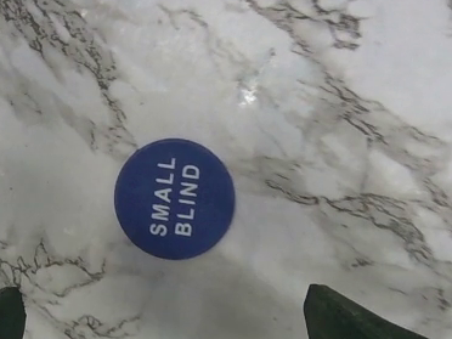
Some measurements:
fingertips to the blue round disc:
51 mm
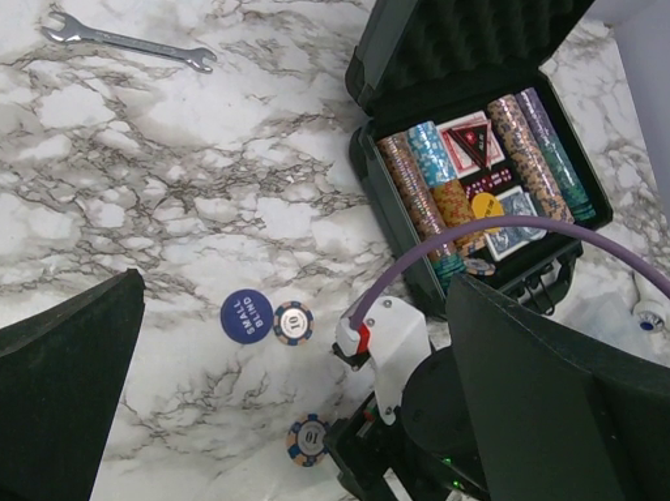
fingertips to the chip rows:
417 mm
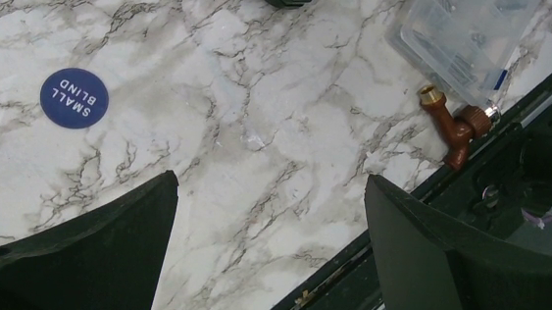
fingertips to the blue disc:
225 mm
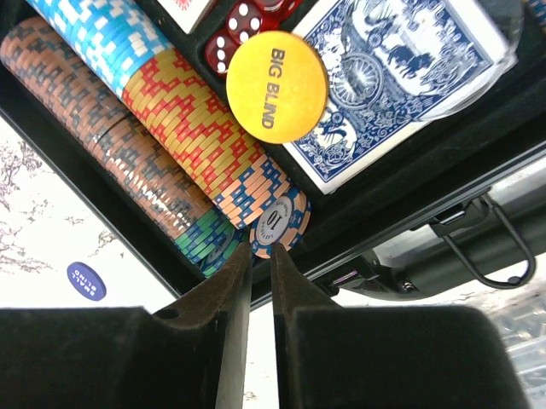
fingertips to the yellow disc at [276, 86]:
72 mm
